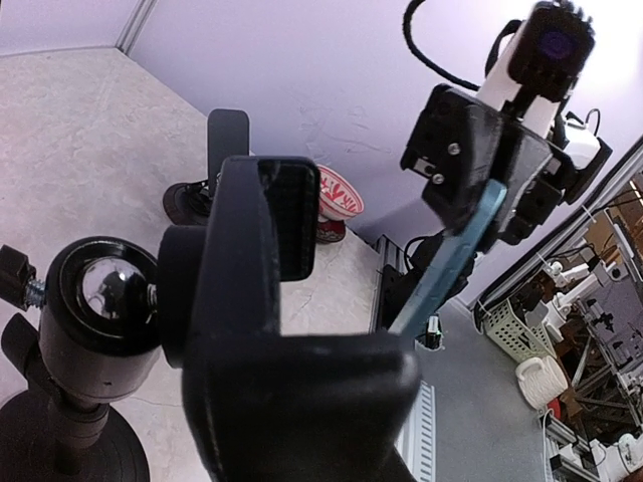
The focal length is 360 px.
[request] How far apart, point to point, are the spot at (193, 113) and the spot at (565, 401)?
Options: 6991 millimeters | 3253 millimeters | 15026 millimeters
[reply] 3253 millimeters
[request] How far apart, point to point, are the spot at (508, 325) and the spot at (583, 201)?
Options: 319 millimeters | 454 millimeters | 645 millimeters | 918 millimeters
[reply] 319 millimeters
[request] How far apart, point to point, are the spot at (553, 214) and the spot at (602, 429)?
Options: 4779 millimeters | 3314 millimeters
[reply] 3314 millimeters
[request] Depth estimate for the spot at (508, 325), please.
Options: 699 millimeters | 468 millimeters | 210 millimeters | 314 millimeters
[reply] 699 millimeters
